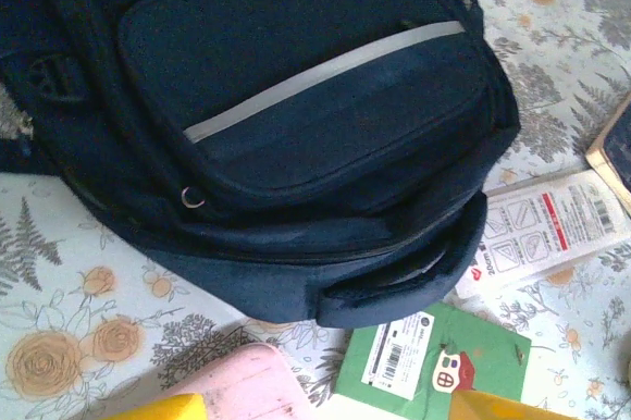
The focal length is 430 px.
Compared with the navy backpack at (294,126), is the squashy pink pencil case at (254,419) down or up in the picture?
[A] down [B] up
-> A
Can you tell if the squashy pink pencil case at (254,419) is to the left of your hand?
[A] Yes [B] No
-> A
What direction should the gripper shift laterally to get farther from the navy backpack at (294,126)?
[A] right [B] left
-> A
